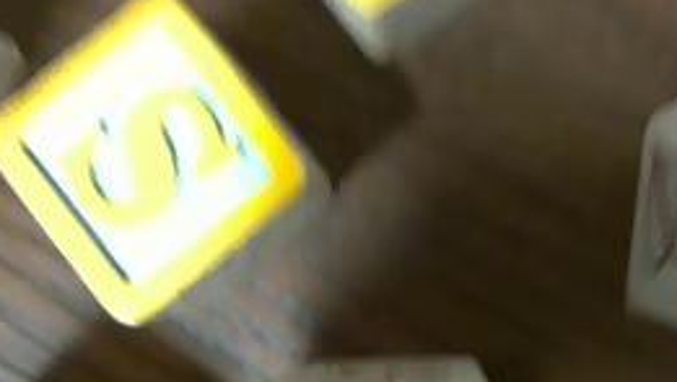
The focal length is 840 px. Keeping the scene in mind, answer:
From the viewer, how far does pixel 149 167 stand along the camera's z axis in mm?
104

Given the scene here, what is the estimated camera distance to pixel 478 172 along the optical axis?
0.129 meters

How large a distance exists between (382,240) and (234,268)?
23 millimetres

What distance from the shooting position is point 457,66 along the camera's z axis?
131 mm

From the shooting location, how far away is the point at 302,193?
10.5 centimetres

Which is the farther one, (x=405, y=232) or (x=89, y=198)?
(x=405, y=232)

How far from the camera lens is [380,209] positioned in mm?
130

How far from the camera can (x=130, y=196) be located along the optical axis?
0.104m

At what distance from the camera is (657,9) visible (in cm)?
12.8

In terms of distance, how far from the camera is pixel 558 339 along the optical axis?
127 mm

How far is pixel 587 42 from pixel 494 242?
0.111 ft

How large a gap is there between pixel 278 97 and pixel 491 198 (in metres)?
0.036

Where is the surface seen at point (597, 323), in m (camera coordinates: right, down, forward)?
(0.040, 0.020, 0.126)

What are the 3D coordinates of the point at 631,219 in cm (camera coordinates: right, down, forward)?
(4.5, 0.4, 12.7)

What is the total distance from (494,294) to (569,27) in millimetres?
43

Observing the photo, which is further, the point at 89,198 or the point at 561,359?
the point at 561,359

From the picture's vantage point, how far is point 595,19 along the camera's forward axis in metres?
0.129

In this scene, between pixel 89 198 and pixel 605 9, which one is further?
pixel 605 9

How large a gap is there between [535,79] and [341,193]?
0.035 meters

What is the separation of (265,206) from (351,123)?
0.034 meters

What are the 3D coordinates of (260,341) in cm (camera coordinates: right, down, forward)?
(-1.2, 2.4, 13.1)
